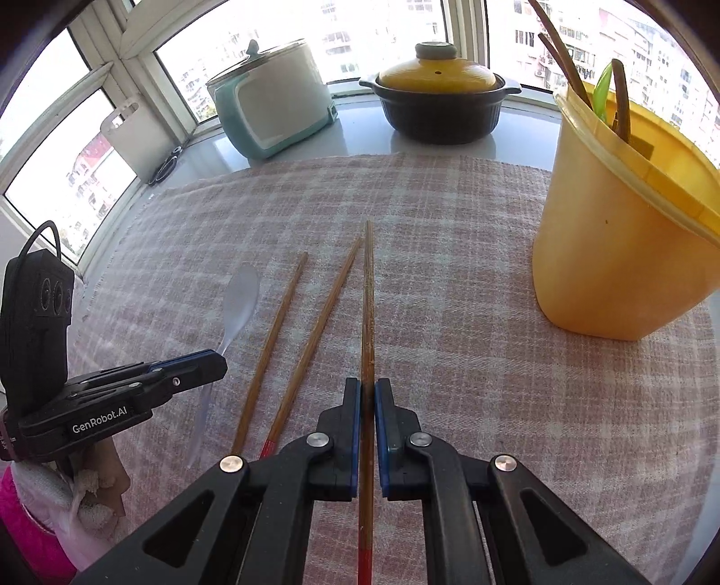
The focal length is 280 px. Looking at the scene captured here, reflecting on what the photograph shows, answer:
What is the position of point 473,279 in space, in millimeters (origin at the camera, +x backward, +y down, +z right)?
(-196, -25, 83)

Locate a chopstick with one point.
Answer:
[368,306]

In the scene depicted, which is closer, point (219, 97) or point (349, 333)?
point (349, 333)

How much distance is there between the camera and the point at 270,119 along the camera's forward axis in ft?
0.945

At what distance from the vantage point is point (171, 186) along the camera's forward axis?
0.422 metres

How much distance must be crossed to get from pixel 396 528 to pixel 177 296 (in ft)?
0.994

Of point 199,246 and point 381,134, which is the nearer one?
point 199,246

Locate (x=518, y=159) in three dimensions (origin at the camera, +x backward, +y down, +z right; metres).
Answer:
(-0.249, -0.179, 0.181)

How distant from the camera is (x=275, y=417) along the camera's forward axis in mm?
182

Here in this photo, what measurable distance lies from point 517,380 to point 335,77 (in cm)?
58.3

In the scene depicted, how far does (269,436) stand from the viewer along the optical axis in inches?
6.89

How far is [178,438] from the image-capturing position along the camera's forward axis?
18.8cm

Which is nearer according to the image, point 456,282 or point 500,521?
point 500,521

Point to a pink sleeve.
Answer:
(23, 522)

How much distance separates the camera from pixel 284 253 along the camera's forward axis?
246mm

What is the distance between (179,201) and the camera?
1.192 feet

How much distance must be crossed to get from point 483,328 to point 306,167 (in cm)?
27.6

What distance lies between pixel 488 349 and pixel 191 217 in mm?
397

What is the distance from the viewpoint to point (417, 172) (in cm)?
25.9
